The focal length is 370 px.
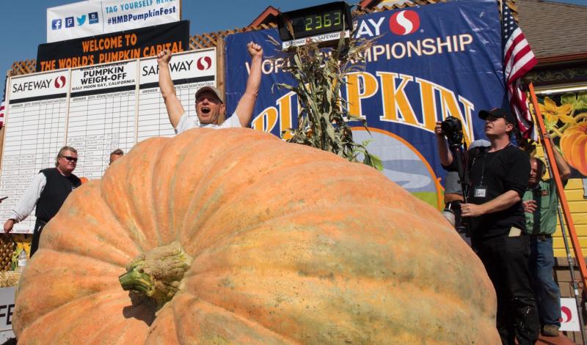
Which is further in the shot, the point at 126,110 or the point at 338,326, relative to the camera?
the point at 126,110

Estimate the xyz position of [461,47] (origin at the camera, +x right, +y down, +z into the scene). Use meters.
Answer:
(2.71, -2.02, 6.00)

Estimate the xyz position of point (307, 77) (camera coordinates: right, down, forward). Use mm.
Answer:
(108, -760, 2967)

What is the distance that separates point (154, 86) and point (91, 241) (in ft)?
22.7

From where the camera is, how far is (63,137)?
791cm

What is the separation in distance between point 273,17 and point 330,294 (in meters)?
10.3

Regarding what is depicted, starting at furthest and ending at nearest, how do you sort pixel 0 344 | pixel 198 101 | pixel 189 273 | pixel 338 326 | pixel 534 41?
pixel 534 41 > pixel 0 344 > pixel 198 101 > pixel 189 273 > pixel 338 326

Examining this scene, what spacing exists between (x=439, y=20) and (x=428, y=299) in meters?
6.24

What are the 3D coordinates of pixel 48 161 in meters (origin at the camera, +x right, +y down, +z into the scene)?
(-5.20, -0.23, 7.92)

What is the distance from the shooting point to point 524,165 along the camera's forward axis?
2.61 m

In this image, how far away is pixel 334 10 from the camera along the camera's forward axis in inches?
139

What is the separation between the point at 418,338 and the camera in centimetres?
95

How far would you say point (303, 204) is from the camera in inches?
43.8

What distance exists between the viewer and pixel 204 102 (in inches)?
90.4

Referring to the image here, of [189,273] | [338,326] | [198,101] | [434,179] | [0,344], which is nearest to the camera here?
[338,326]

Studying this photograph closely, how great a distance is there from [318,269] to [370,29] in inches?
249

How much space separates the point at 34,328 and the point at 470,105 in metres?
6.09

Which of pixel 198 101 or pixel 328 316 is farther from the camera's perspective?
pixel 198 101

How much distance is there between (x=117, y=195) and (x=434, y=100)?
5.68m

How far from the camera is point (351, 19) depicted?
3188 mm

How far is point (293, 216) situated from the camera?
1.07 m

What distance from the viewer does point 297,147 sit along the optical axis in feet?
4.65
